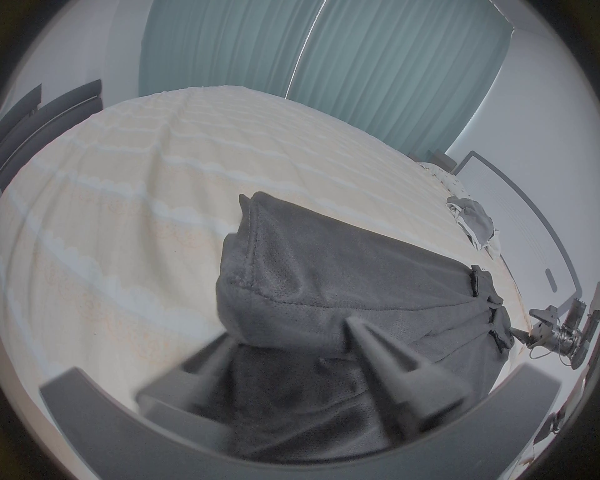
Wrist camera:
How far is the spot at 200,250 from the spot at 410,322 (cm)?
18.8 cm
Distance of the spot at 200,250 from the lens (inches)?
4.0 in
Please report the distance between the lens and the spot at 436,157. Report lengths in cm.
126.6 cm
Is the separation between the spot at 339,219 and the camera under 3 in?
nope
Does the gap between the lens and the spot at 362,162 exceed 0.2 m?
yep
